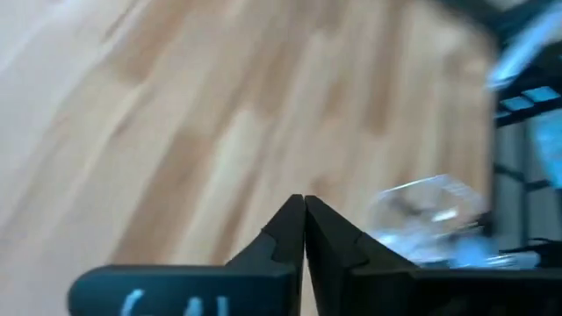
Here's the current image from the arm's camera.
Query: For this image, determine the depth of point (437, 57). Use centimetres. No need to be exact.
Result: ~45 centimetres
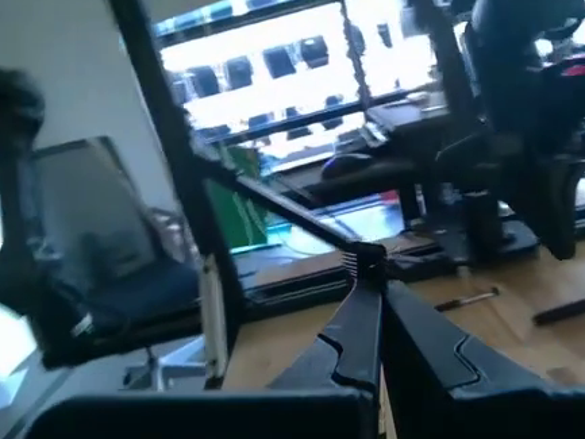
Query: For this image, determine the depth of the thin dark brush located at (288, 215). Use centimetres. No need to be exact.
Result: ~57 centimetres
